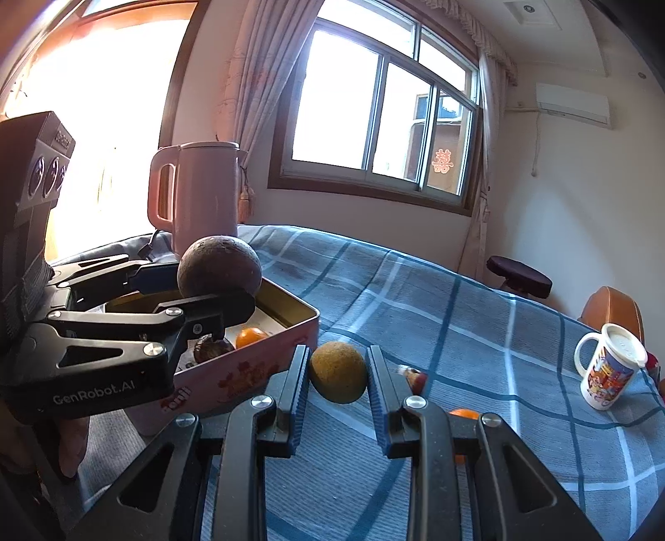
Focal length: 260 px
farther from camera (the point at (404, 212) vs the point at (369, 271)): point at (404, 212)
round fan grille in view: False
which nearer the tan-brown round fruit at (339, 371) or the point at (363, 212): tan-brown round fruit at (339, 371)
